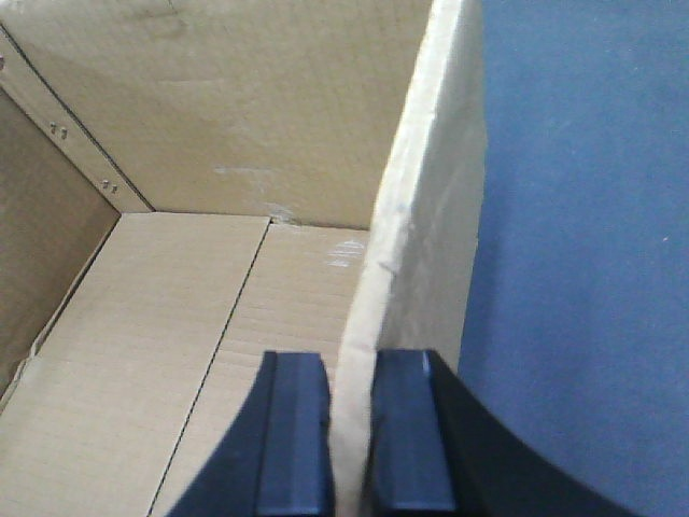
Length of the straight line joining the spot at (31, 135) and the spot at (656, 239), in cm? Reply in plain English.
Around 49.8 cm.
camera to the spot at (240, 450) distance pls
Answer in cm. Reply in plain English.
Depth: 7.8 cm.
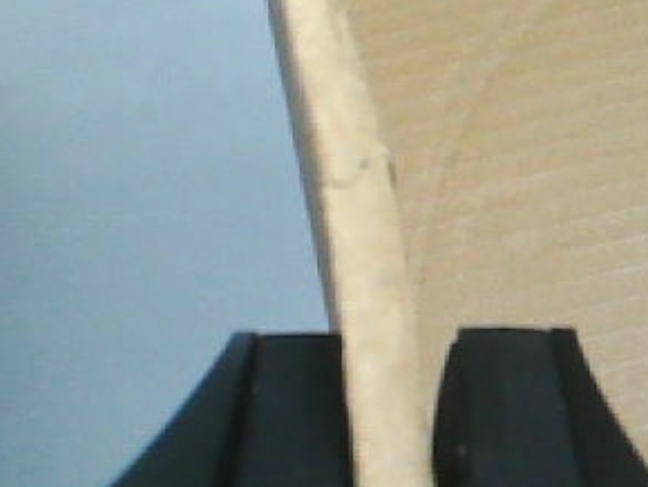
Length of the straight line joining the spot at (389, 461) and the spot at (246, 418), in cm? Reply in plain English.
Around 1.4 cm.
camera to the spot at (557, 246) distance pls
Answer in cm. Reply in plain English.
Depth: 29.5 cm.
